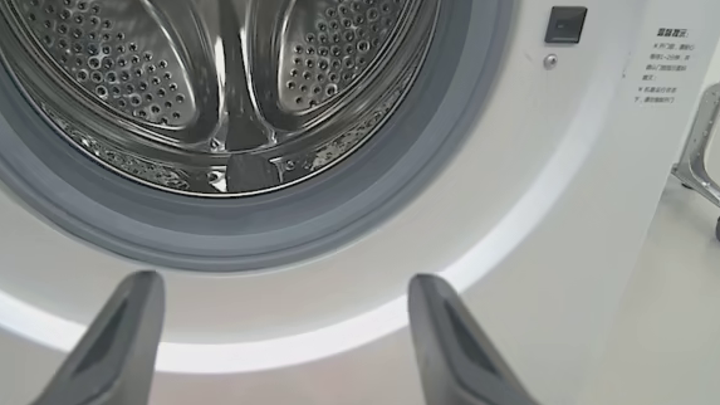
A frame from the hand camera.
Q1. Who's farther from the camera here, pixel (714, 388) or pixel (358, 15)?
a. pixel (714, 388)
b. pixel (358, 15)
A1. a. pixel (714, 388)

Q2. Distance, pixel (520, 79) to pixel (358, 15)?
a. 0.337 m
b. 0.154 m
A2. a. 0.337 m

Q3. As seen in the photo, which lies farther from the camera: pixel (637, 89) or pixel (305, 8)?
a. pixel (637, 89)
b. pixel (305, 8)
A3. b. pixel (305, 8)

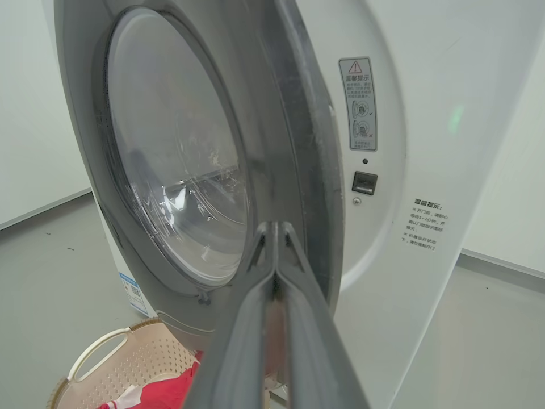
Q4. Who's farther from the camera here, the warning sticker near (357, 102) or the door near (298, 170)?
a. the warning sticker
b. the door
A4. a. the warning sticker

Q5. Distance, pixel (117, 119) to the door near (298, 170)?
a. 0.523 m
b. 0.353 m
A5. b. 0.353 m

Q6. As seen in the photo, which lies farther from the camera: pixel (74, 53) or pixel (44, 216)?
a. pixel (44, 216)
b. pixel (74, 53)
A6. a. pixel (44, 216)

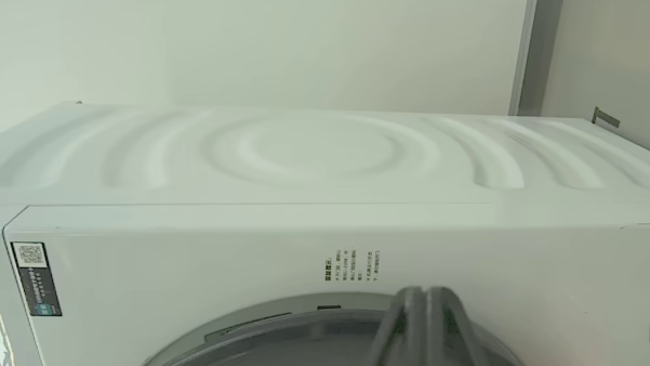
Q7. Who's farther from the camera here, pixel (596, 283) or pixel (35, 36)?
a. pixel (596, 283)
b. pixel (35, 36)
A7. b. pixel (35, 36)

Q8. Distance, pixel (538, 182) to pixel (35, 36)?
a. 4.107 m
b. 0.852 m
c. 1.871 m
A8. b. 0.852 m

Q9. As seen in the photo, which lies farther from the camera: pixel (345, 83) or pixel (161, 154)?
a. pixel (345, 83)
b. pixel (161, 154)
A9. a. pixel (345, 83)

